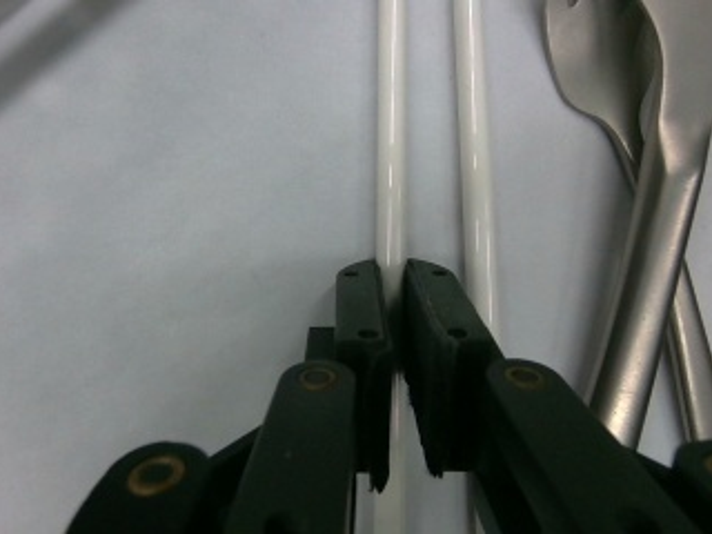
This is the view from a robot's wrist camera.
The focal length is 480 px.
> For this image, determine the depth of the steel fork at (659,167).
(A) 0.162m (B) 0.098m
B
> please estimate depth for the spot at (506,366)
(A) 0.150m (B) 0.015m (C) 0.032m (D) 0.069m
D
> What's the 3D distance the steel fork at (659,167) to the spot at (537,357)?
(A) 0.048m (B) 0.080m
A
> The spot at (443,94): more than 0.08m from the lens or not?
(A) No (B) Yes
B
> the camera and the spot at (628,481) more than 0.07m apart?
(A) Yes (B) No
B
